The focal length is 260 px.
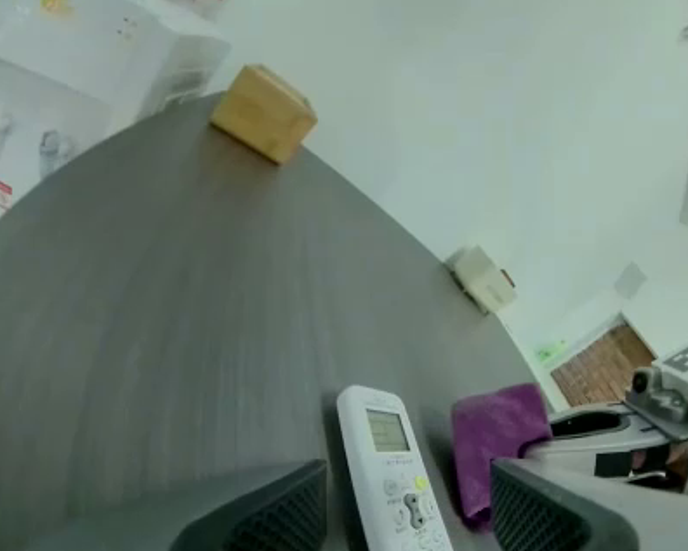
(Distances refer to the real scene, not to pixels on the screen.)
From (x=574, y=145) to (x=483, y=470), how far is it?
3.157ft

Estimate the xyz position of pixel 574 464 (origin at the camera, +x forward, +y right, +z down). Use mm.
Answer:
(94, 141, 115)

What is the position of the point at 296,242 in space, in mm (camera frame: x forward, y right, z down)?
(259, -45, -32)

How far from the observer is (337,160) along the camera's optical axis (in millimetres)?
617

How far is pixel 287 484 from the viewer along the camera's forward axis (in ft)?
0.202

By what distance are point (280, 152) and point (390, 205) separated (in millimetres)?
400

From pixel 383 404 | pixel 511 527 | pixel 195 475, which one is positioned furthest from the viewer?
pixel 383 404

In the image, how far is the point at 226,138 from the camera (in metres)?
0.327

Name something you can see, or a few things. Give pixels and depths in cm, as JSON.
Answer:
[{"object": "remote control", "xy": [402, 508], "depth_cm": 9.0}]

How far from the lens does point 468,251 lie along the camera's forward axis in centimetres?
80.8

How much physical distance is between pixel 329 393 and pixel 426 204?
0.673 meters

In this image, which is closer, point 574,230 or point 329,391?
point 329,391

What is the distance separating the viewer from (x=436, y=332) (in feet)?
1.146

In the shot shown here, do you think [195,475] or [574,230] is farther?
[574,230]

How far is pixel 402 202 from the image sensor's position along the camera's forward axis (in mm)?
705

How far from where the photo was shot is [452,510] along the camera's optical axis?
12.3cm

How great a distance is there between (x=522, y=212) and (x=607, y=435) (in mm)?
850

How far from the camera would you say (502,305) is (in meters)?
0.768
